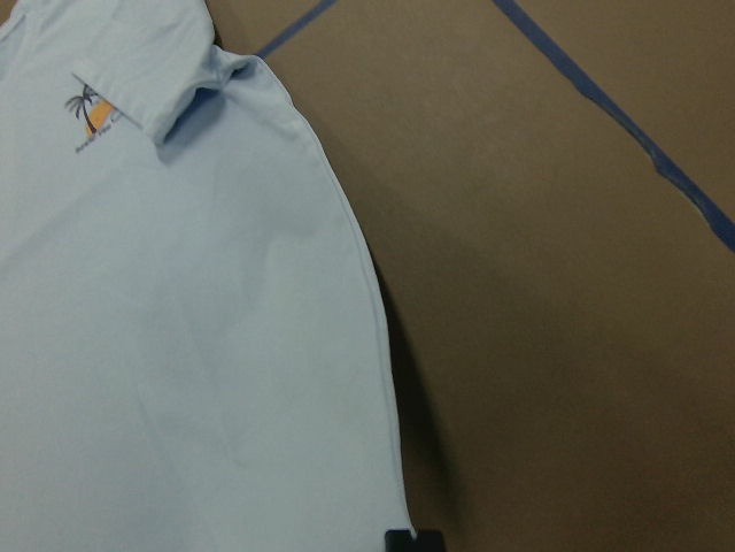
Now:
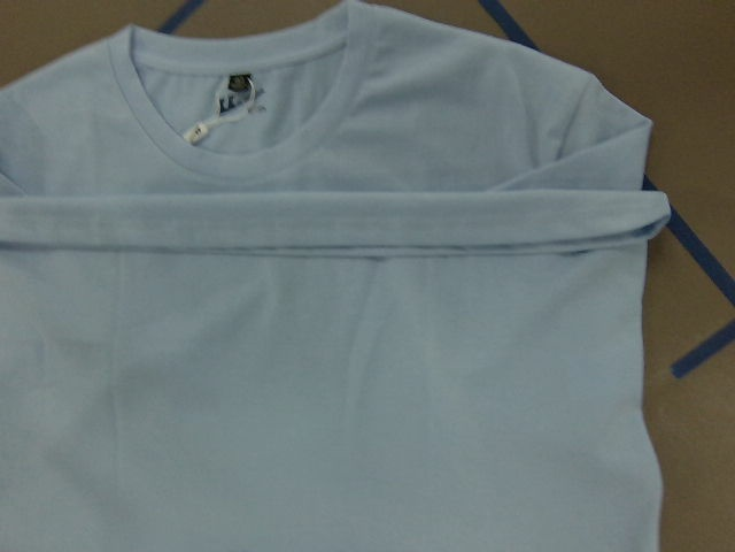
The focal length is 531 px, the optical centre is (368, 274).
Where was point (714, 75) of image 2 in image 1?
out of view
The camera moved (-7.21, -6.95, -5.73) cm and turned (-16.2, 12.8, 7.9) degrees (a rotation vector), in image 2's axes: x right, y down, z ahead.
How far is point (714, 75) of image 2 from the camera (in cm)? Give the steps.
Match in image 1: out of view, so can't triangulate
Estimated depth ~ 33.1 cm
